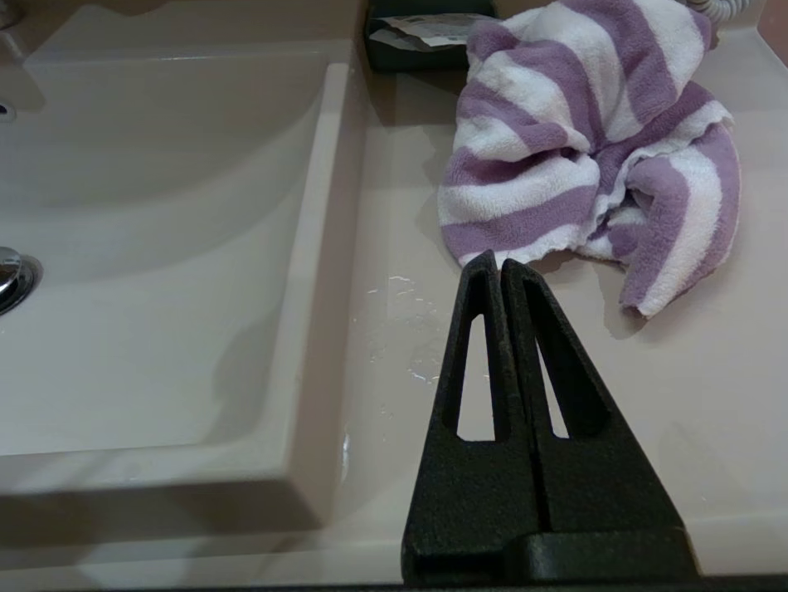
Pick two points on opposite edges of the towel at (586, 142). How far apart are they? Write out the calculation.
True size ≈ 16.6 cm
Opposite edges: (456, 118), (739, 171)
Size in pixels = √((739 − 456)² + (171 − 118)²) = 288 px
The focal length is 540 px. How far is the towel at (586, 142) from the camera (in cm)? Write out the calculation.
Distance from the camera = focal length × true size / size in pixels = 540 × 16.6 / 288 = 31.1 cm
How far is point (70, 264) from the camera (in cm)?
41.1
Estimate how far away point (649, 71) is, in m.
0.297
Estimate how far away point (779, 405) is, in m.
0.258
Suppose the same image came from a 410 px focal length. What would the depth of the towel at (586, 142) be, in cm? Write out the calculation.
Distance from the camera = focal length × true size / size in pixels = 410 × 16.6 / 288 = 23.6 cm
